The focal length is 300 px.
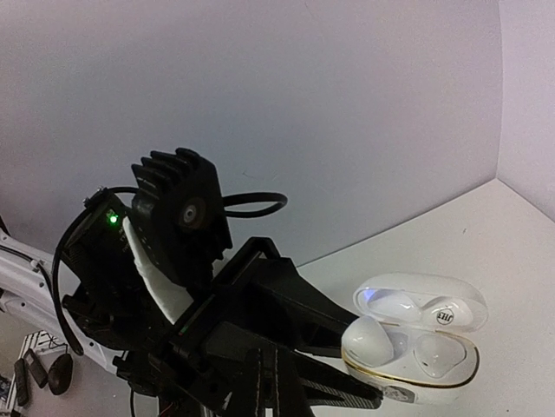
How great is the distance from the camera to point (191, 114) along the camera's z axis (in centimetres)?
39.0

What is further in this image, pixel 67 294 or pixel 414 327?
pixel 67 294

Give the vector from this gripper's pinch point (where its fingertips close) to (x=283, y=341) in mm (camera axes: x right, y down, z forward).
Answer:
(8, 26, 71)

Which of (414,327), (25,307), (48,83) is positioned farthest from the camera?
(48,83)

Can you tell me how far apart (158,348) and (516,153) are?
0.73m

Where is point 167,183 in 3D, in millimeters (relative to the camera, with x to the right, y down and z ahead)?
(-36, -9, 100)

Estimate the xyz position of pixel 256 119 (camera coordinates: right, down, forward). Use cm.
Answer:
(-2.2, -12.8, 41.5)

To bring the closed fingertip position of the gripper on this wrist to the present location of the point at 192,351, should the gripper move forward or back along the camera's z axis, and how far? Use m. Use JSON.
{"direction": "forward", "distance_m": 0.033}

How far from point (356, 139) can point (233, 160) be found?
0.20 m

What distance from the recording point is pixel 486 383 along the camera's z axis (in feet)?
0.95

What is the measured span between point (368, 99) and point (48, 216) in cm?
56.5

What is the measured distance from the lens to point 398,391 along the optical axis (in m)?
0.09

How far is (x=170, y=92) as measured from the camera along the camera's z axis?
0.37 meters

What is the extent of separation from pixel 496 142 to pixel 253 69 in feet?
1.84

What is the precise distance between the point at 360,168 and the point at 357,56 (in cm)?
19.1

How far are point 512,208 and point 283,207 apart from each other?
50.3 cm

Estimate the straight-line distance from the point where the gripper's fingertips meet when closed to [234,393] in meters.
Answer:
0.03

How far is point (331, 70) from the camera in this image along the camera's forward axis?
0.40 m

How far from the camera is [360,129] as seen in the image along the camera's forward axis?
17.99 inches

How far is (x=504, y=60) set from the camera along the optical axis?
42.6 cm

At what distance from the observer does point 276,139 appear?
43.8 centimetres

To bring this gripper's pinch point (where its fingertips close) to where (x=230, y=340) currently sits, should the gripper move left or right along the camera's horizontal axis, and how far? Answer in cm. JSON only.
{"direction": "left", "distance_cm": 1.8}

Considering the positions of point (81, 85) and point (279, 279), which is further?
point (81, 85)

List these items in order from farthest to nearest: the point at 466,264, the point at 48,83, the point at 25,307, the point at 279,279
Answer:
1. the point at 466,264
2. the point at 48,83
3. the point at 25,307
4. the point at 279,279

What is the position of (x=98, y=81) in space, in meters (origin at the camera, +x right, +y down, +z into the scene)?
(-0.235, -0.173, 0.333)

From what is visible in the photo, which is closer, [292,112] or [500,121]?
[292,112]

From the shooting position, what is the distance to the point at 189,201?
110 mm
